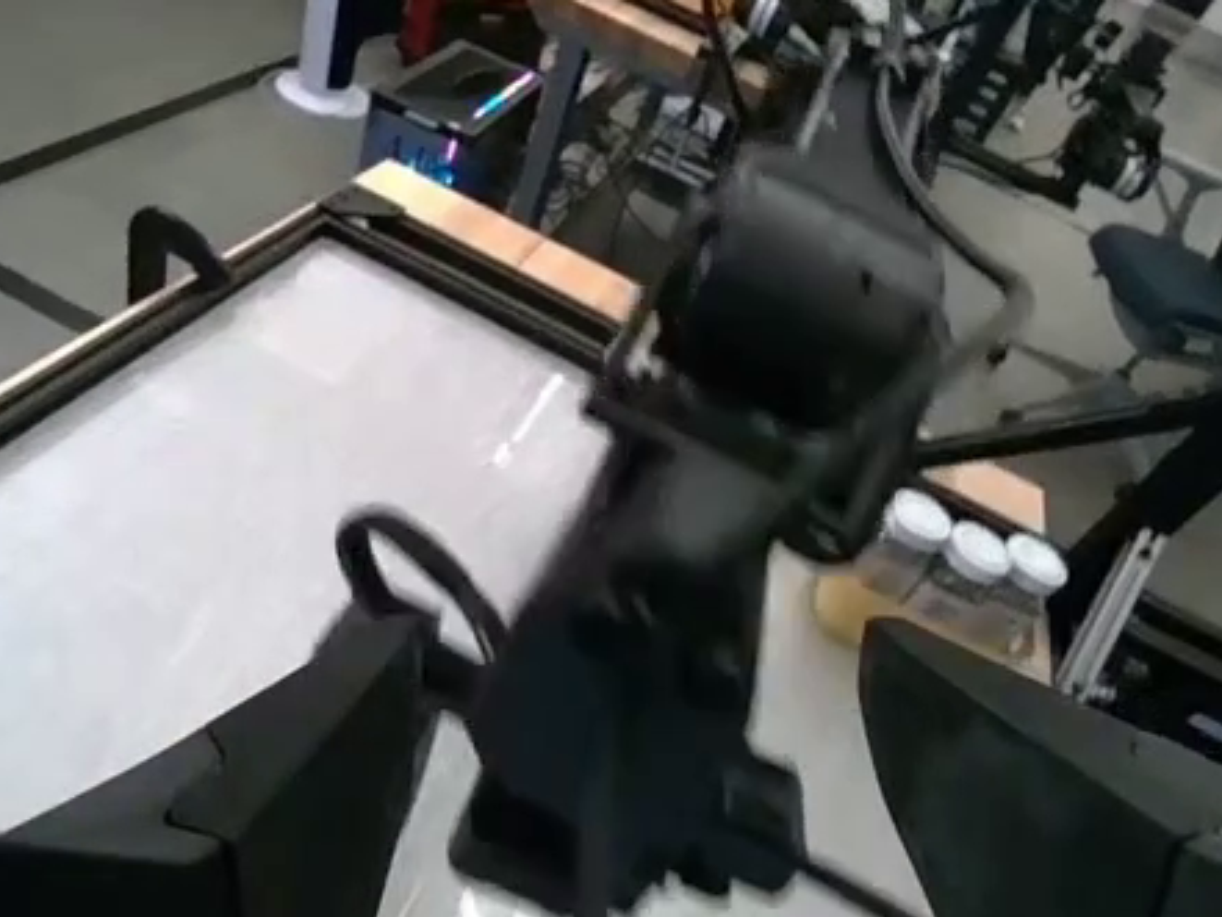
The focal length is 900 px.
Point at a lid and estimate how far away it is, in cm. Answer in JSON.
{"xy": [1040, 569], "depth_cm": 61.9}
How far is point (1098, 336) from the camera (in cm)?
335.0
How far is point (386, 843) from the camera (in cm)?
9.3
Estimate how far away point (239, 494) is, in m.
0.589
